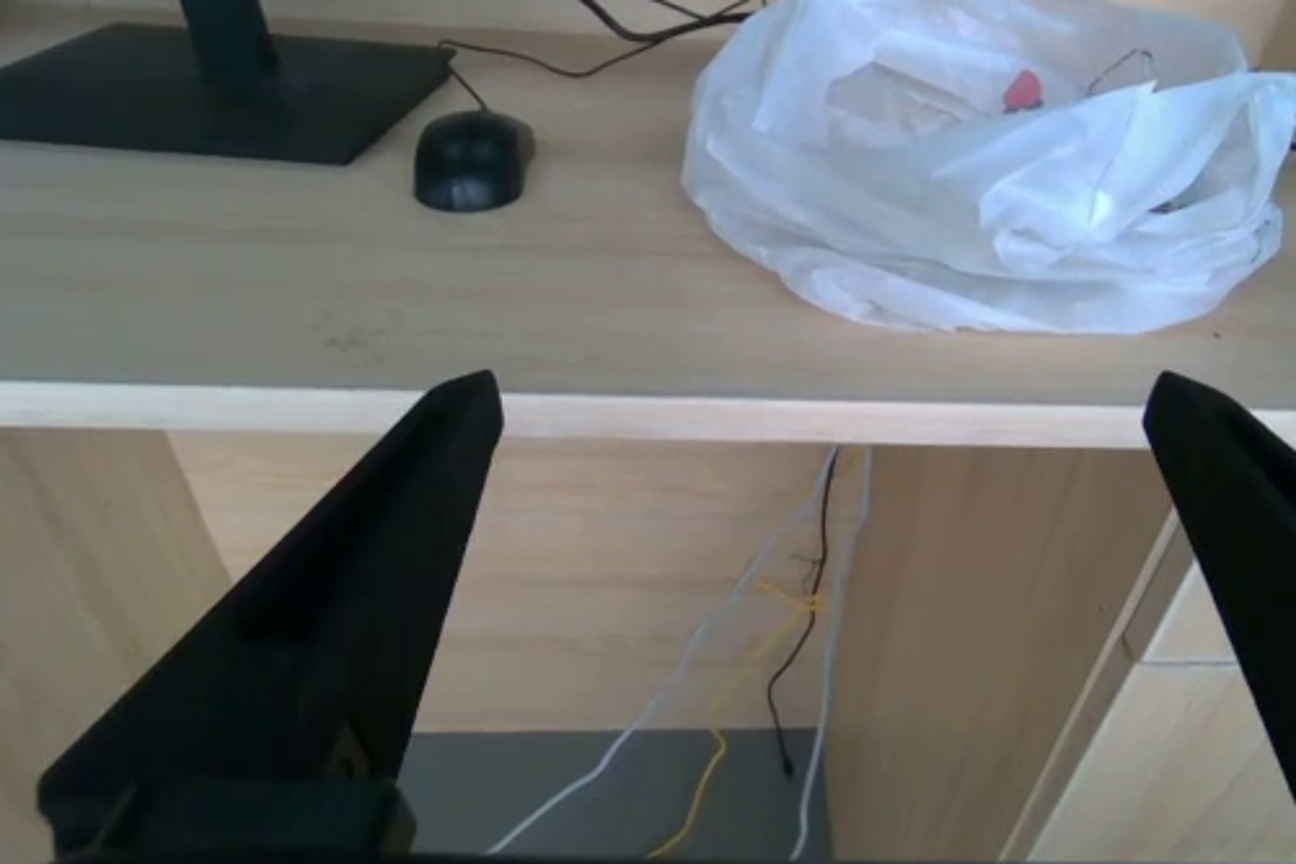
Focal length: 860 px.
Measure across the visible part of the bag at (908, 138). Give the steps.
True size ≈ 25.6 cm
Opposite edges: (690, 133), (1290, 149)
Size in the image = √((1290 - 690)² + (149 - 133)²) = 600 px
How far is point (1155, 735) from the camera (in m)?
0.452
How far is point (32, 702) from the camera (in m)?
0.724
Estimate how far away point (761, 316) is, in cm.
34.3
